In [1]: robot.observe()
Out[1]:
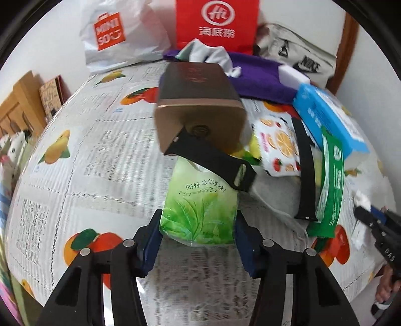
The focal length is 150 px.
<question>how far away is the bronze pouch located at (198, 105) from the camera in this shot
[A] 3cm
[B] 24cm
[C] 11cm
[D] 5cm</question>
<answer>[C]</answer>
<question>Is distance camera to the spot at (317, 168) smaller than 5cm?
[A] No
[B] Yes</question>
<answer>[A]</answer>
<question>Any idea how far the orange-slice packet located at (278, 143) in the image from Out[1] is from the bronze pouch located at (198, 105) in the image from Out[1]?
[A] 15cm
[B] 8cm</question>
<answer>[B]</answer>
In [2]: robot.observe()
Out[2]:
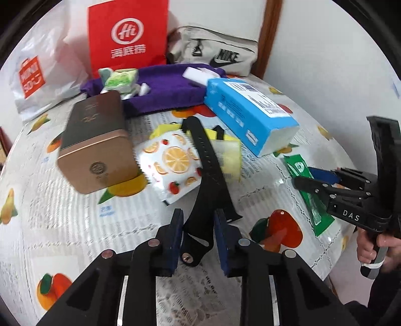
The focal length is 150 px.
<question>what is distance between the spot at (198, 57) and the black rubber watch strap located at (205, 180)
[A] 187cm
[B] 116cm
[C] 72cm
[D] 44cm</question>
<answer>[D]</answer>
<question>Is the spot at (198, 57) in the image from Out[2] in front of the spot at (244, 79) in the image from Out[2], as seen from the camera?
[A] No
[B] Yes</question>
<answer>[B]</answer>
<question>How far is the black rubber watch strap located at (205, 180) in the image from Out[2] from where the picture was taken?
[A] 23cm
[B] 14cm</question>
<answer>[B]</answer>
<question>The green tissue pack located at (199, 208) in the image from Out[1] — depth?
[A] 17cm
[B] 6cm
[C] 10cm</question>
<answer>[C]</answer>
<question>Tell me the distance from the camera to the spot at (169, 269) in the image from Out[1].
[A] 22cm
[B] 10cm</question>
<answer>[B]</answer>
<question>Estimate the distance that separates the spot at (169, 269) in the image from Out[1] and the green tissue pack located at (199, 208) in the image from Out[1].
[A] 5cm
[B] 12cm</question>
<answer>[A]</answer>
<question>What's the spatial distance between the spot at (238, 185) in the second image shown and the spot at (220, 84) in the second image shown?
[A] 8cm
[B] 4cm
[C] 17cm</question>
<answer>[C]</answer>
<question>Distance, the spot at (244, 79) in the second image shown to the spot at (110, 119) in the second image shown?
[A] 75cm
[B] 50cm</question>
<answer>[B]</answer>
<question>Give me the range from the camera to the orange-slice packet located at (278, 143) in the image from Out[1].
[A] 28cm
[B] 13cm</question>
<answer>[B]</answer>
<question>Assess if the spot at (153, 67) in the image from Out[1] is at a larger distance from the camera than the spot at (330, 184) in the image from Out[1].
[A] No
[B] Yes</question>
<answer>[B]</answer>
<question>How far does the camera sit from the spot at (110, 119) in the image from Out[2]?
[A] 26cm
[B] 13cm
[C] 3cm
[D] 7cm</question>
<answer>[B]</answer>
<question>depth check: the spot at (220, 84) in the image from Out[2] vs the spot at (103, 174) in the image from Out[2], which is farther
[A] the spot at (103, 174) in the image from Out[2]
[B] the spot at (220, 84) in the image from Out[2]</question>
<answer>[B]</answer>
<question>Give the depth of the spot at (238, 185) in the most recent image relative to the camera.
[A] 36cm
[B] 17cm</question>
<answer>[B]</answer>
